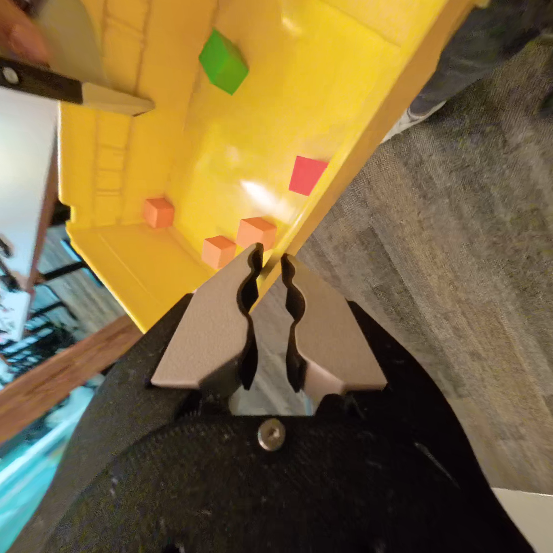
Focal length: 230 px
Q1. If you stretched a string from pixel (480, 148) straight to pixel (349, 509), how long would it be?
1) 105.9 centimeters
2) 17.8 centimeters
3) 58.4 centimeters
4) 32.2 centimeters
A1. 1)

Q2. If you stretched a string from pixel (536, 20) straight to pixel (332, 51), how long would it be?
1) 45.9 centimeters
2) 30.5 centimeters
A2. 2)

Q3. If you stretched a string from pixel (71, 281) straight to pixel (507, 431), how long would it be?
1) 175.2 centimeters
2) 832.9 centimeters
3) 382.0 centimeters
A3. 3)

